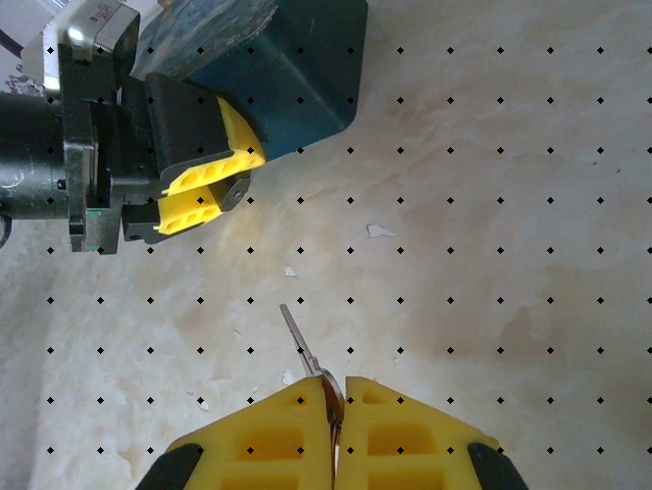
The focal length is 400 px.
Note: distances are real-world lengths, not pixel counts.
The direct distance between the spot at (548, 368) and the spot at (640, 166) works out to 2.9 inches.
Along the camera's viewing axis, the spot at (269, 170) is 10.4 inches out.
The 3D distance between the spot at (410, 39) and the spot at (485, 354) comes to 7.4 inches.
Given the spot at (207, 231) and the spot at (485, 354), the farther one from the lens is the spot at (207, 231).
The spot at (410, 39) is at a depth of 9.3 inches.
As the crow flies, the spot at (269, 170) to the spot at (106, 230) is 4.2 inches.
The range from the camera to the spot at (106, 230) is 7.8 inches.
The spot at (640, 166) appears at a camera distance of 5.2 inches.
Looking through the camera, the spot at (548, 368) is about 4.8 inches away.
